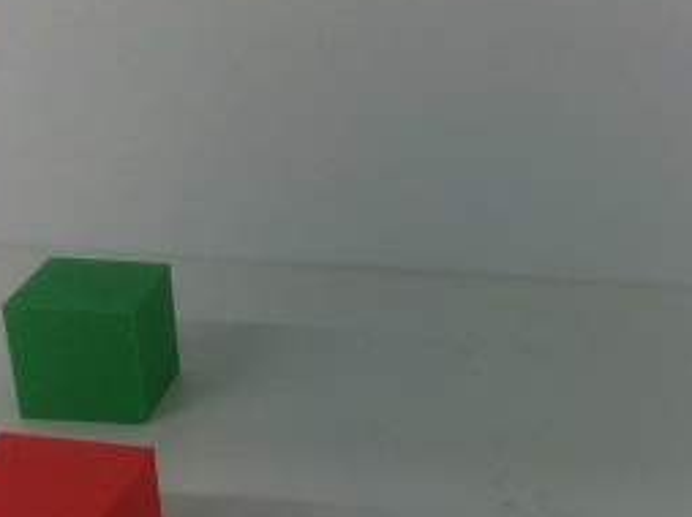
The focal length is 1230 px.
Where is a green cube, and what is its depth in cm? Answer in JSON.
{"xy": [91, 333], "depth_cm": 48.4}
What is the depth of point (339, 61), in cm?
60.9
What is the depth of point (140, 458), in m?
0.38
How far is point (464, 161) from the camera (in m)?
0.63
